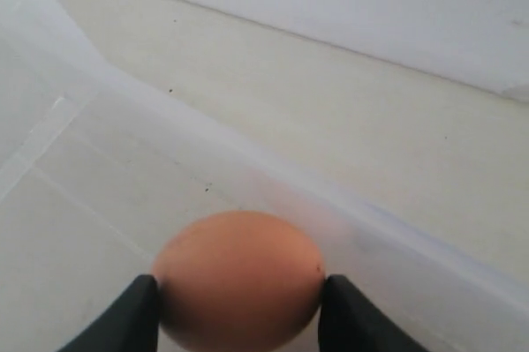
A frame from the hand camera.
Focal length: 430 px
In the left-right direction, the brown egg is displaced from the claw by 1 mm to the left.
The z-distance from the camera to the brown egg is 115 mm.
